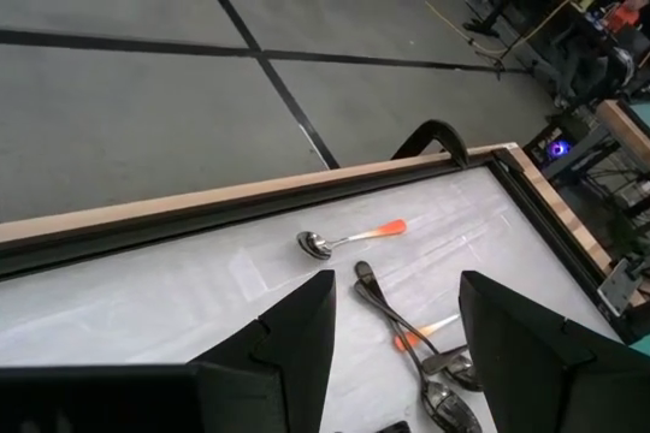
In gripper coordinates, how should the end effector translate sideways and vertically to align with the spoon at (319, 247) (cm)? left by 5.4; down by 10.4
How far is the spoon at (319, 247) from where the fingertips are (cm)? 28.7
